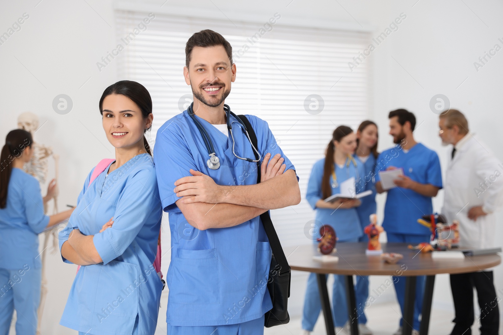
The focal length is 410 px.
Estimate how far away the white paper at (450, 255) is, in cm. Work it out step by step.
Opposite edges: (431, 254), (464, 255)
Physical size ≈ 19.4 cm
Size in pixels = √((464 − 431)² + (255 − 254)²) = 33 px
Depth = focal length × physical size / size in pixels = 410 × 19.4 / 33 = 241.0 cm
